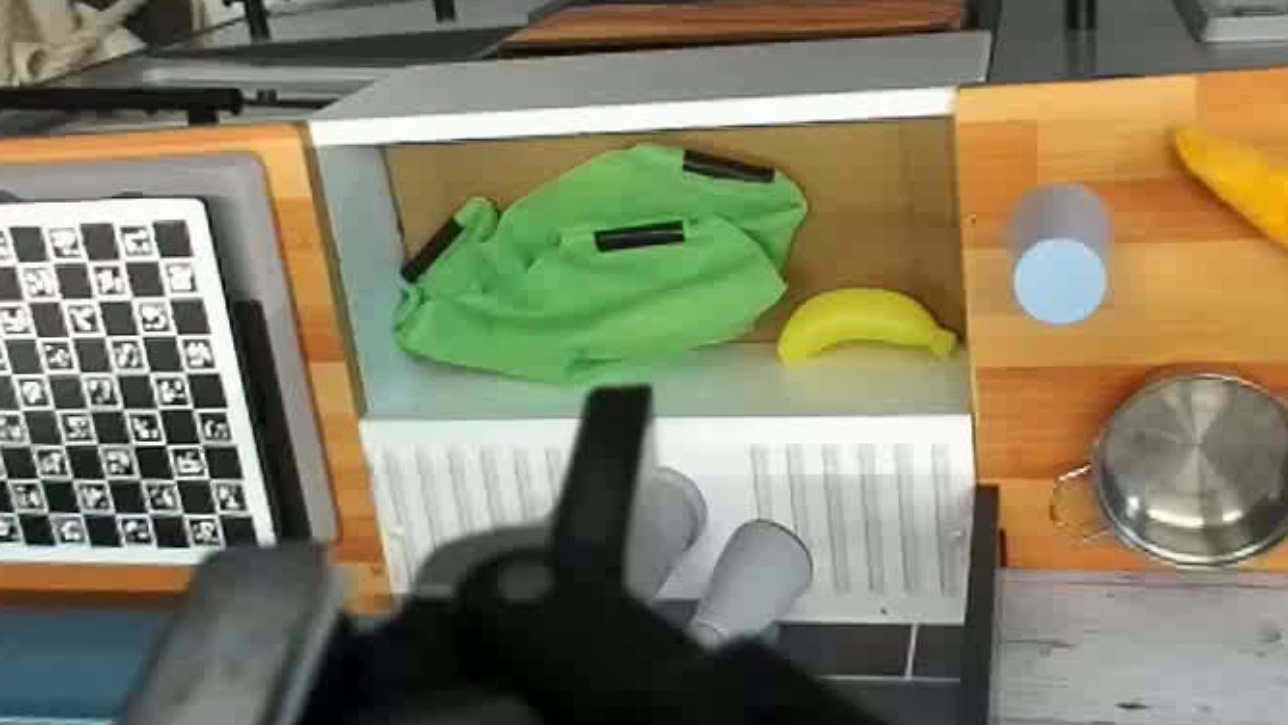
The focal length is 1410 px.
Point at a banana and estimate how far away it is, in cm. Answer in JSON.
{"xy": [862, 324], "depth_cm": 78.1}
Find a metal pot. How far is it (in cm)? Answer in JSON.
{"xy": [1204, 471], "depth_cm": 67.8}
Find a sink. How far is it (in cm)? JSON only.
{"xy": [671, 81], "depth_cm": 74.9}
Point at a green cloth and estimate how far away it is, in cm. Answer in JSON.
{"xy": [604, 274], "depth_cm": 78.3}
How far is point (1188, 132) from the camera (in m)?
0.626
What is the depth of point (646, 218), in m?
0.782
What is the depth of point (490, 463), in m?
0.763
